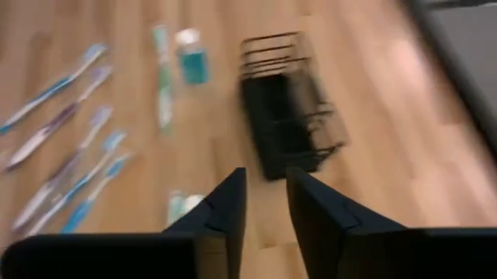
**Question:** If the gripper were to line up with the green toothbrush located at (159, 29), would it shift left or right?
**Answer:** left

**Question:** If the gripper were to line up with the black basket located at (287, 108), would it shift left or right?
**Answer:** right

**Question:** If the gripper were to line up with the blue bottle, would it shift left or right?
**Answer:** left

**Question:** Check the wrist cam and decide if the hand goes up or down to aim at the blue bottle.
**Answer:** up

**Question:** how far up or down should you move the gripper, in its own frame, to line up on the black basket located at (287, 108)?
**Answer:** 0.035 m down

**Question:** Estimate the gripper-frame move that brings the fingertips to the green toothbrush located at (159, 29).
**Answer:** 0.157 m to the left, 0.075 m up and 0.359 m forward

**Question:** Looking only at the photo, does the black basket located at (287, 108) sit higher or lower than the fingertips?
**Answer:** higher

